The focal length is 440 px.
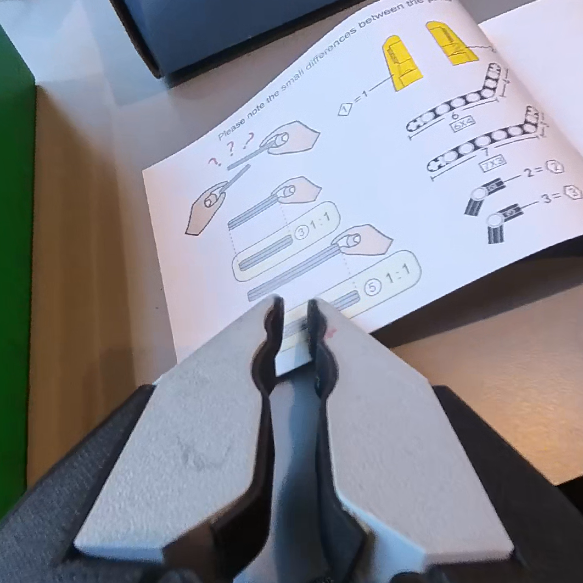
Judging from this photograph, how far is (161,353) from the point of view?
0.176 m

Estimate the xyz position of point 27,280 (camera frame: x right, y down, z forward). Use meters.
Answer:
(-0.118, -0.003, 0.202)

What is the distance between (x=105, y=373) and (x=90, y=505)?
11.8 centimetres

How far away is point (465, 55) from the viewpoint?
17.2 cm

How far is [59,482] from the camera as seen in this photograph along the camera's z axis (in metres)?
0.071

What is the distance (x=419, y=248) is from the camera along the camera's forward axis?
14.8cm

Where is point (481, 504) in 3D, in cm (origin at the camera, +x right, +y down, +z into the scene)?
(3.0, 3.4, 6.6)

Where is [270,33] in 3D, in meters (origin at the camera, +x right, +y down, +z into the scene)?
(-0.011, -0.135, 0.257)

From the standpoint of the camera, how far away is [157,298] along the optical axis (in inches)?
7.45

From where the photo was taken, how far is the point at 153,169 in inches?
8.88

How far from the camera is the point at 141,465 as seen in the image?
7.4 centimetres

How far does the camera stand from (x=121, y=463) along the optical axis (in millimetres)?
74

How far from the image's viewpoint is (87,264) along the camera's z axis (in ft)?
0.671
